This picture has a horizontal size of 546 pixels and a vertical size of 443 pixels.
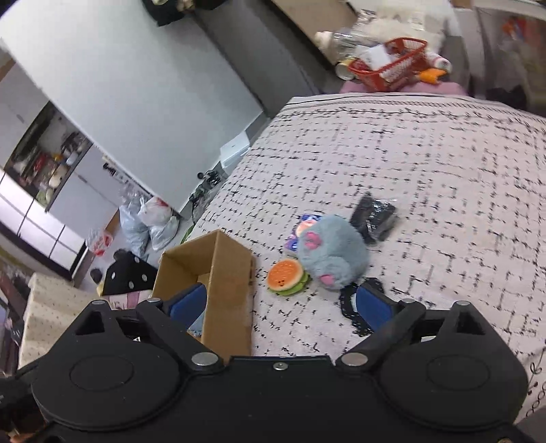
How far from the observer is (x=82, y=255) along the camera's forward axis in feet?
7.745

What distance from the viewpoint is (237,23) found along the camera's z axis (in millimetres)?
1030

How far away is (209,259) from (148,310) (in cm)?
36.9

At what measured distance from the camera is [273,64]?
1.215 meters

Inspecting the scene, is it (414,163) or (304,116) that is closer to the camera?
(414,163)

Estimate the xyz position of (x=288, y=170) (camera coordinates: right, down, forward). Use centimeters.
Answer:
(1.7, -11.1, 51.1)

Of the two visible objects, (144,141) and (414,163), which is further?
(144,141)

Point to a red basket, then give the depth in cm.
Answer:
(388, 70), 46.3 cm

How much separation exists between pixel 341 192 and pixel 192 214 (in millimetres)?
1114

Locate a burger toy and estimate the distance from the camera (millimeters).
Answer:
(284, 276), 349 millimeters

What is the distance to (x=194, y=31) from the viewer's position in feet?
3.719

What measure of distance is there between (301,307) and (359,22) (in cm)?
94.6

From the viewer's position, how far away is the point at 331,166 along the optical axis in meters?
0.454

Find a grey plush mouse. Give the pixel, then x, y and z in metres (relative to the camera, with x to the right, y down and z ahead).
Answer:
(332, 252), at (0.059, 0.031, 0.287)

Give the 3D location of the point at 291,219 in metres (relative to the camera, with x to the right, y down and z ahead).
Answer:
(0.019, -0.010, 0.441)

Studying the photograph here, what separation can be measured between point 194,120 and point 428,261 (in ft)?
4.762

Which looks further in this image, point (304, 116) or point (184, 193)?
point (184, 193)

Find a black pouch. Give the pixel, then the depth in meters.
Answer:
(373, 218), 0.319 meters

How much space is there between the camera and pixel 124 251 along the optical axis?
1.749 metres

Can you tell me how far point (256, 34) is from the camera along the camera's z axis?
1060 mm

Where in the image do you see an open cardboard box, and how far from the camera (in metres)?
[228, 273], 0.353 metres

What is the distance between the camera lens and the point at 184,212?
1474 millimetres
